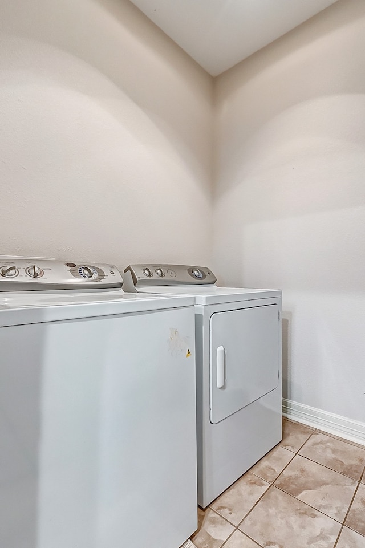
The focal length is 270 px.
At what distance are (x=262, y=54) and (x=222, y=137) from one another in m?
0.58

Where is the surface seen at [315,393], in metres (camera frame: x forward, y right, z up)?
(1.63, 0.81, -0.72)

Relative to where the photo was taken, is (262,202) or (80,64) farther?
(262,202)

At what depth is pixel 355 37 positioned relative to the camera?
1479 millimetres

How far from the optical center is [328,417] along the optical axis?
5.16ft

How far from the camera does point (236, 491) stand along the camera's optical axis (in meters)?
1.12

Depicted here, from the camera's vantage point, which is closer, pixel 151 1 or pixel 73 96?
pixel 73 96

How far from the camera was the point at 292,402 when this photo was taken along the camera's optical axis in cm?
171

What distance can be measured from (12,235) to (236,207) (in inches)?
58.5

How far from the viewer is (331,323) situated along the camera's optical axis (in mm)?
1577

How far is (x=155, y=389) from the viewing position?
801mm

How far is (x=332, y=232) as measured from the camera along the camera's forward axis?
1565mm

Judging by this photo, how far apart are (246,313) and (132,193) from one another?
973 mm

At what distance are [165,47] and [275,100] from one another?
32.2 inches

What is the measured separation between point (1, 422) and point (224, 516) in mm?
934

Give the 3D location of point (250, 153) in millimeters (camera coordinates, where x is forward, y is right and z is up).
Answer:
(1961, 498, 878)

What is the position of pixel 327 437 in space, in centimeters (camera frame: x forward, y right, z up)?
(151, 82, -92)

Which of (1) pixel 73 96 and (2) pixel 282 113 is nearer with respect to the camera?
(1) pixel 73 96

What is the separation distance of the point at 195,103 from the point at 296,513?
96.5 inches

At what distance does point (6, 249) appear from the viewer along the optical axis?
3.78 ft

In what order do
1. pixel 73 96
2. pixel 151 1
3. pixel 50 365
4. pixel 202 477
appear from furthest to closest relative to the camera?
1. pixel 151 1
2. pixel 73 96
3. pixel 202 477
4. pixel 50 365

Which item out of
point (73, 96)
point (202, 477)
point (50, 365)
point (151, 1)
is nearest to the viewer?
point (50, 365)

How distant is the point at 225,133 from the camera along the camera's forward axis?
2.13 meters
